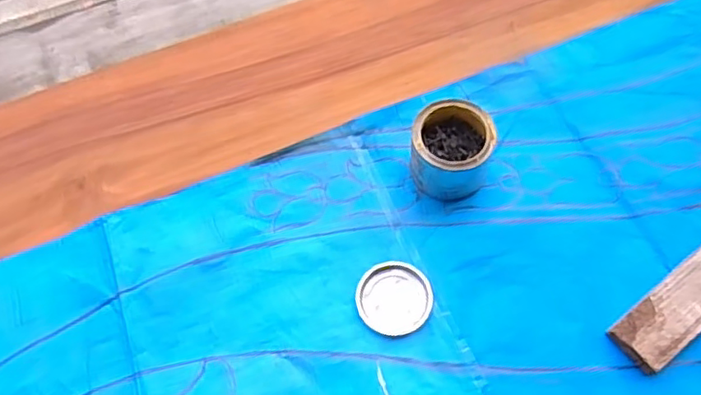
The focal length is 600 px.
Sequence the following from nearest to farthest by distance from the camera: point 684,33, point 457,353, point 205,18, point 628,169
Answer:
point 457,353 < point 628,169 < point 684,33 < point 205,18

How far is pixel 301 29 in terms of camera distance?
2.152ft

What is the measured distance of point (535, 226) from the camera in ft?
1.787

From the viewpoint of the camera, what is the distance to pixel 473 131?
562 mm

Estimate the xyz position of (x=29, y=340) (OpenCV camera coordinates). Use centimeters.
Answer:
(-28.3, 12.6, 52.9)

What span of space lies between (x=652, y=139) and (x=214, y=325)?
0.444m

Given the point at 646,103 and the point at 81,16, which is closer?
the point at 646,103

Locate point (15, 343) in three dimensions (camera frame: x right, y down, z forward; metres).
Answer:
(-0.294, 0.128, 0.526)

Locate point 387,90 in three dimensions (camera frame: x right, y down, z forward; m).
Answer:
(0.039, -0.111, 0.624)

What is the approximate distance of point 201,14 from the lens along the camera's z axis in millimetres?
2067

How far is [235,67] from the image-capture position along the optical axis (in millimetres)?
638

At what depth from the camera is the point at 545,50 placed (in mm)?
632

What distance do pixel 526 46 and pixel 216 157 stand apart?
344 mm

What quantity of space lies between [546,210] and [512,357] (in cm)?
14.2

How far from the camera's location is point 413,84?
0.627m

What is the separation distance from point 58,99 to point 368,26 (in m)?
0.339

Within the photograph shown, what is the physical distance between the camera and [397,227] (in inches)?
21.85

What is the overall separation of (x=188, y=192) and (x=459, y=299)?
10.75 inches

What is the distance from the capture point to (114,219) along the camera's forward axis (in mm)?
559

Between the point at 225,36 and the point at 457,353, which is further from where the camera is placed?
the point at 225,36

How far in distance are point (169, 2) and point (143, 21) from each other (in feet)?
0.370

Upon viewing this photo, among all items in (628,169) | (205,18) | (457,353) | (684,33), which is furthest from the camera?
(205,18)

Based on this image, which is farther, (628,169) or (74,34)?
(74,34)
